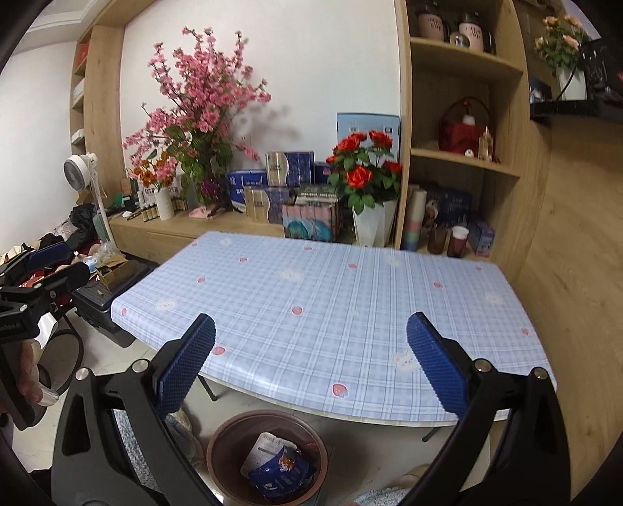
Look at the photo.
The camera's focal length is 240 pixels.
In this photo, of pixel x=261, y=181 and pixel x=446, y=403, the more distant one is pixel x=261, y=181.
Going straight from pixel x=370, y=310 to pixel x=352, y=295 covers 72 mm.
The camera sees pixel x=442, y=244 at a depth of 812 mm.
